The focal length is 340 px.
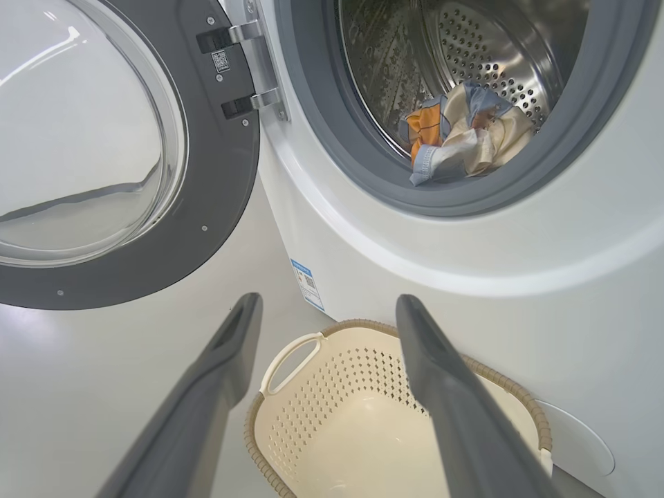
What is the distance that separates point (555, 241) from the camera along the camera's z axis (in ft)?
0.897

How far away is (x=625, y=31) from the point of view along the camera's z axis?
0.617ft

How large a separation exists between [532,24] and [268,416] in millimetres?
667

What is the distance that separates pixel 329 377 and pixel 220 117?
0.382 m

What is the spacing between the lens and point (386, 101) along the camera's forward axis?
2.009ft

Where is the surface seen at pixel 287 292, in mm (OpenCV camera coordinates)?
(-110, 104, 801)

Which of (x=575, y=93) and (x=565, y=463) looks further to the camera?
(x=565, y=463)

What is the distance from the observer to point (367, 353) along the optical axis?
1.609 ft

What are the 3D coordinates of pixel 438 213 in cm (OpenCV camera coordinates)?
(10.6, -3.5, 34.9)

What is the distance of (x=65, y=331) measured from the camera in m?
0.802

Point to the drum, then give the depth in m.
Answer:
(499, 54), 0.578 m

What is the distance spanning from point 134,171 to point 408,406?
1.585 ft

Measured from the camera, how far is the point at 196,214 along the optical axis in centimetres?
45.4

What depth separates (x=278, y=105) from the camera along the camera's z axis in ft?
1.489

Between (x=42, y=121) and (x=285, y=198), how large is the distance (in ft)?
0.998

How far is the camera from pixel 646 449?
0.277 meters

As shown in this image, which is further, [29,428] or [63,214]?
[29,428]

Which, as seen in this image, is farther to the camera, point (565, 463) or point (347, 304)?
point (347, 304)
